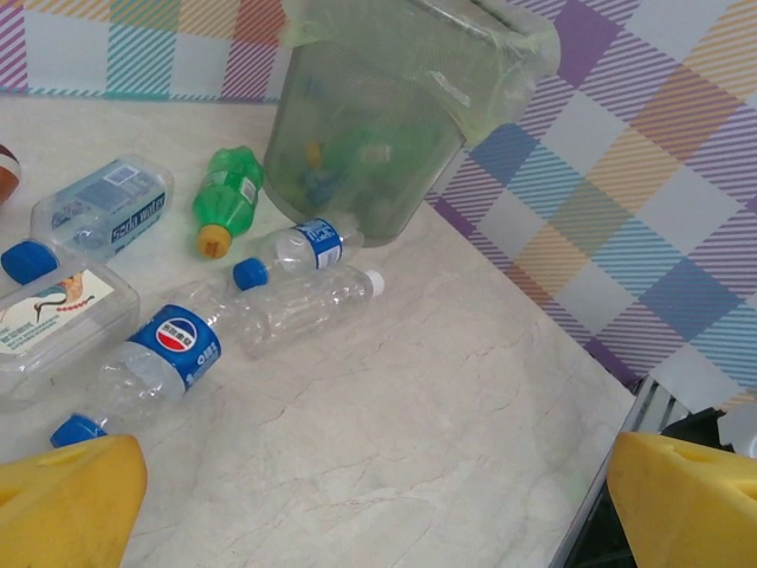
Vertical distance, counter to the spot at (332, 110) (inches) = 6
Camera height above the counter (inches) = 13
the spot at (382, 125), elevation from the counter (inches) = 6
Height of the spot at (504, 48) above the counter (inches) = 11
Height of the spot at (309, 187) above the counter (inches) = 2
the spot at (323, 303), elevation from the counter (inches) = 2
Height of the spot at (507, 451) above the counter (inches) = 0
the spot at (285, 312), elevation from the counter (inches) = 2
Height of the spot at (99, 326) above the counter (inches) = 2
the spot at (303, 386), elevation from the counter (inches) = 0
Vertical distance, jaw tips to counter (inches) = 10
